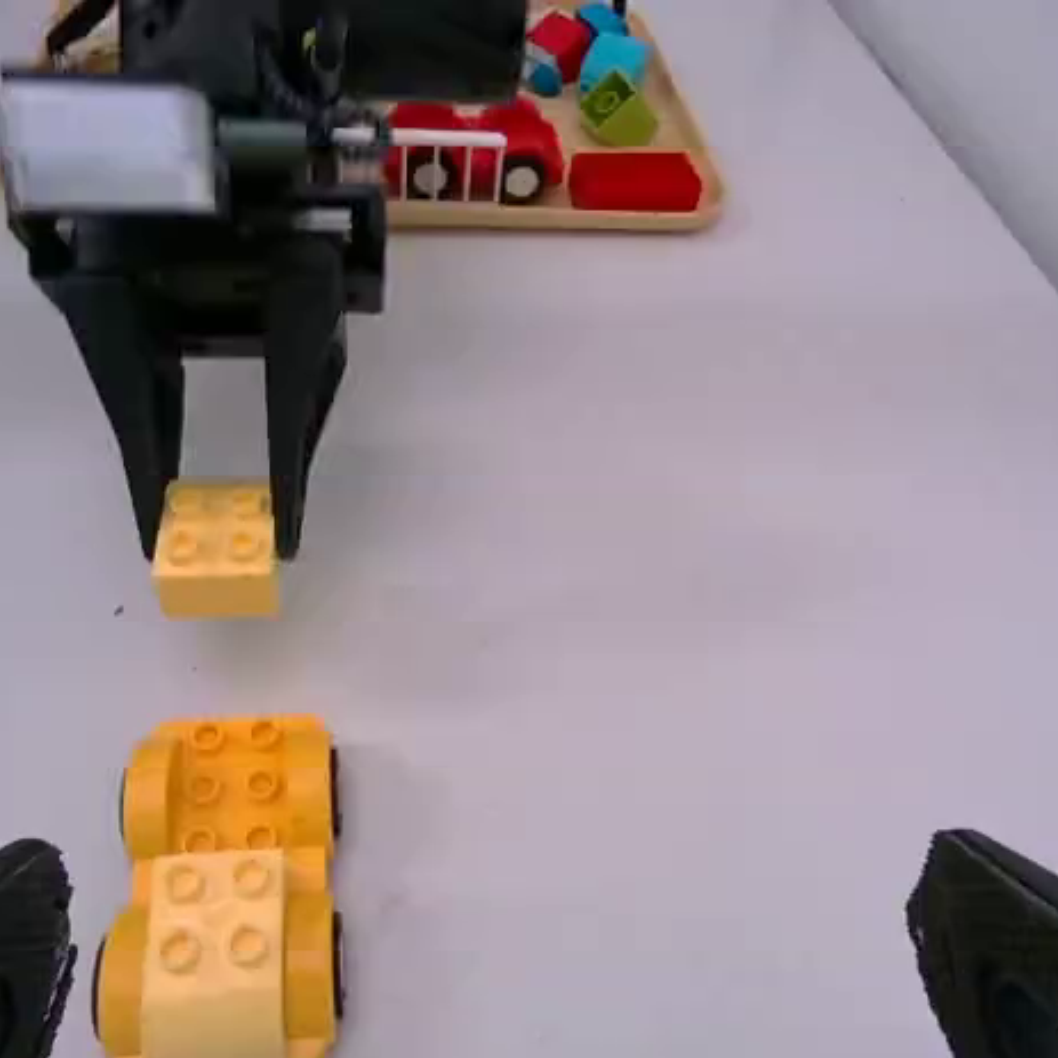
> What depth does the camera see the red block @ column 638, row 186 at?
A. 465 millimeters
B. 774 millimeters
A. 465 millimeters
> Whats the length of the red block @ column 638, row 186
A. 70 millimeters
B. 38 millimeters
A. 70 millimeters
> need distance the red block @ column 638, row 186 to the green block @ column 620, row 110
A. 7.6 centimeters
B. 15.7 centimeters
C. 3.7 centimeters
A. 7.6 centimeters
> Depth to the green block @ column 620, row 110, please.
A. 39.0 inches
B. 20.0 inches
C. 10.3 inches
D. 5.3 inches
B. 20.0 inches
